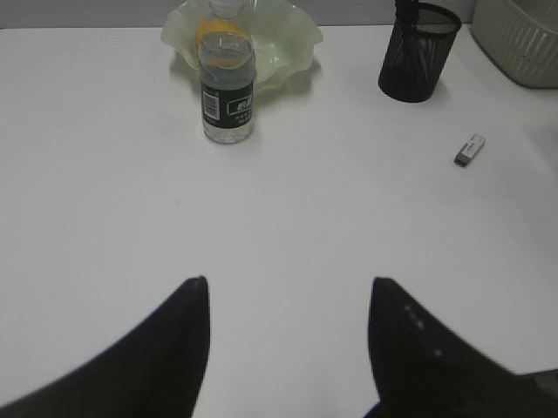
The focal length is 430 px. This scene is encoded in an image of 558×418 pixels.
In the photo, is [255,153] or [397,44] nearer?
[255,153]

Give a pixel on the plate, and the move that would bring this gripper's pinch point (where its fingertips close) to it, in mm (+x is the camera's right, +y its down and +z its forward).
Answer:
[288, 48], offset (10, -250, 515)

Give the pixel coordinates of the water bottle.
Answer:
(227, 91)

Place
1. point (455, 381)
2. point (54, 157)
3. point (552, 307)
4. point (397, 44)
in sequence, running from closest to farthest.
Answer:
point (455, 381) < point (552, 307) < point (54, 157) < point (397, 44)

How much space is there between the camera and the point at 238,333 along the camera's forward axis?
1.162ft

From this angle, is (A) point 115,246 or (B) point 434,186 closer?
(A) point 115,246

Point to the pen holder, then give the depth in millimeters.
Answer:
(410, 57), 543 millimeters

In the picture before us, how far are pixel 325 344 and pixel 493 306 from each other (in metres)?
0.16

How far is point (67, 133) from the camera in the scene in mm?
496

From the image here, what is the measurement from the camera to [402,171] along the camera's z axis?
1.625 ft

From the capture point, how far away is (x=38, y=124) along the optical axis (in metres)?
0.50

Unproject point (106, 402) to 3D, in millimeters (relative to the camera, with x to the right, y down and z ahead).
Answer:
(-25, 31, 64)

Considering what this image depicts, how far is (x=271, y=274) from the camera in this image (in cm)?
39.2

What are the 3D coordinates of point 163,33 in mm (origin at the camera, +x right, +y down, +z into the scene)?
(-151, -210, 563)

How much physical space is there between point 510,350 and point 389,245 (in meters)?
0.13

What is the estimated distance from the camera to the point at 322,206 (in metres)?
0.45

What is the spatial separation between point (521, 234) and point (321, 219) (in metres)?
0.21

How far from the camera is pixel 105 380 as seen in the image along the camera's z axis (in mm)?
71

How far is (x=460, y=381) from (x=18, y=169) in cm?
49.2

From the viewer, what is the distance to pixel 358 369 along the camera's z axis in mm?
342
